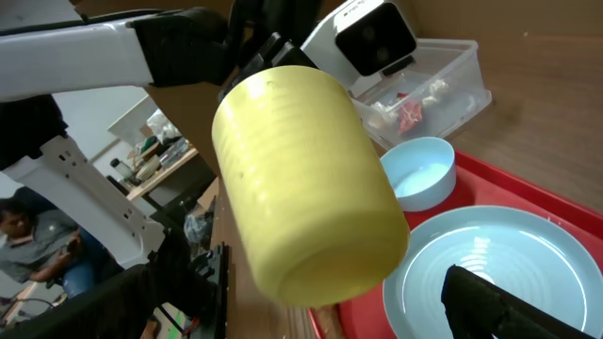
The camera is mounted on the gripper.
Query: Along the tool's pointing axis, how far past the tip is the white-blue bowl at (419, 174) in millimeters? Roughly is fine.
Result: 351
Query: Looking at the image, is the white-blue bowl at (419, 174) situated on the gripper's left or right?
Result: right
